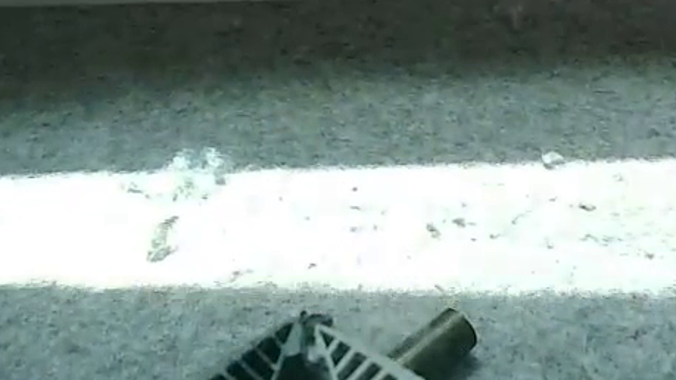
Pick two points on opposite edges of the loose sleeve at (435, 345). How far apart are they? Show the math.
Real size ≈ 2.0 cm
Endpoints: (420, 330), (457, 366)
Size in the image = √((457 - 420)² + (366 - 330)²) = 52 px
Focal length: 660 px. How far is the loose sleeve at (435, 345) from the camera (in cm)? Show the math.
Depth = focal length · real size / size in the image = 660 · 2.0 / 52 = 25.4 cm
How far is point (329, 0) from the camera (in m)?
0.444
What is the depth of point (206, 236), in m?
0.294
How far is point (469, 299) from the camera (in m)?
0.268
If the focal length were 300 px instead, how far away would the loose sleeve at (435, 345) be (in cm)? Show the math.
Depth = focal length · real size / size in the image = 300 · 2.0 / 52 = 11.5 cm
